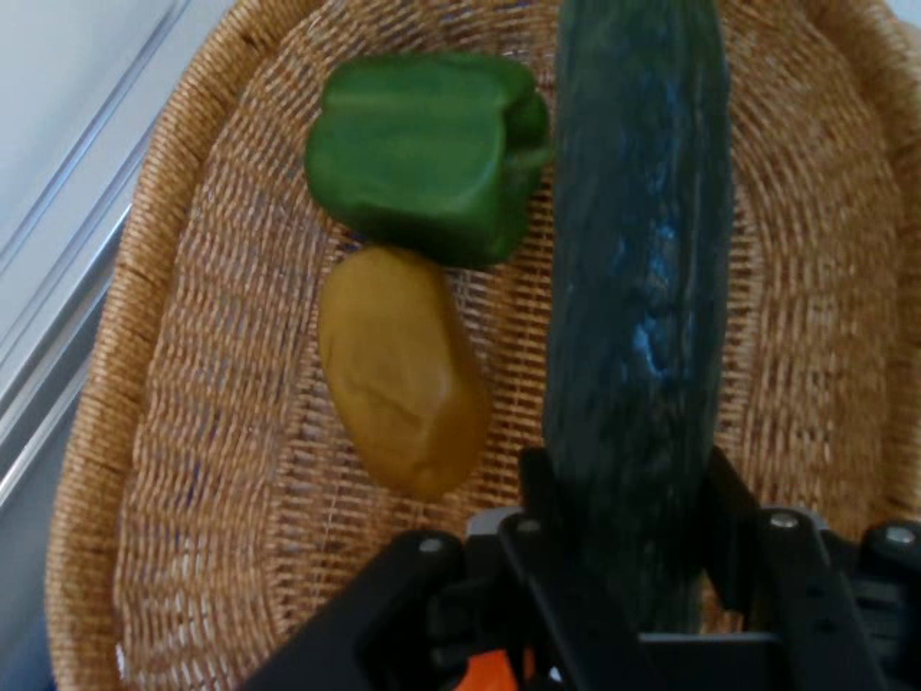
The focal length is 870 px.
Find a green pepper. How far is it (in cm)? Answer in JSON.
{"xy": [426, 154], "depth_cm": 29.2}
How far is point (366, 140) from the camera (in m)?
0.300
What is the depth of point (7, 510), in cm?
37.9
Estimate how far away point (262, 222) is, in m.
0.337
